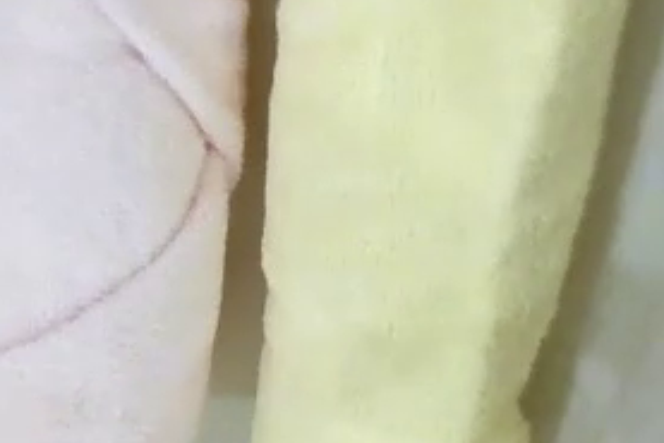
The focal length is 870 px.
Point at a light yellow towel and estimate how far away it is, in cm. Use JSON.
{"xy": [451, 13], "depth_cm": 16.0}
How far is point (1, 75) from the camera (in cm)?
18.1
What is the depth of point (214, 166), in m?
0.208
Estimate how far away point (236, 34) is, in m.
0.197
